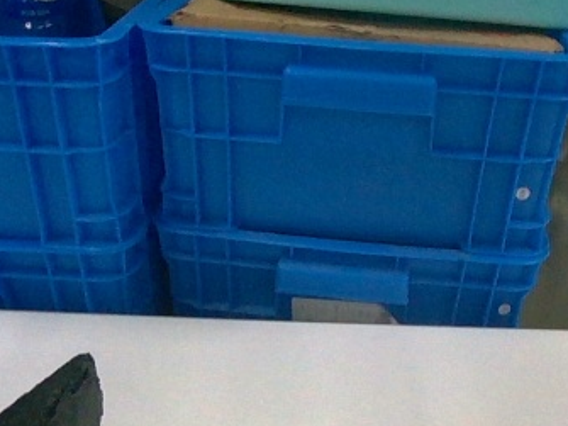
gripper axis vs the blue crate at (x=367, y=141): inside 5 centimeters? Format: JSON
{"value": false}
